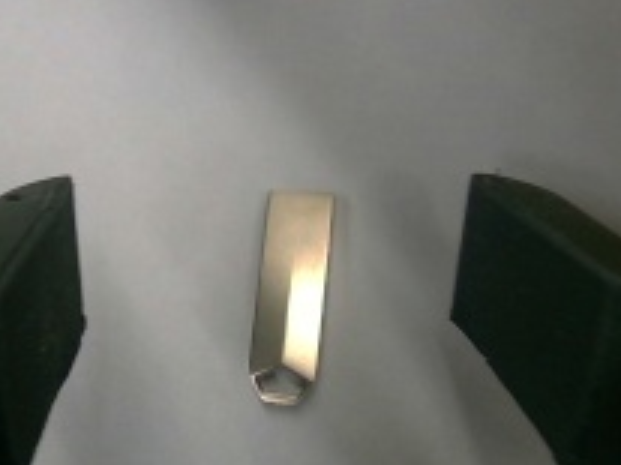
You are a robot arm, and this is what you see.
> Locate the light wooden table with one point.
I can't tell, because I don't see any light wooden table.
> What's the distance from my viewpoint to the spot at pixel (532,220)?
8.6 centimeters.
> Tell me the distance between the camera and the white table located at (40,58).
14.5 centimeters.
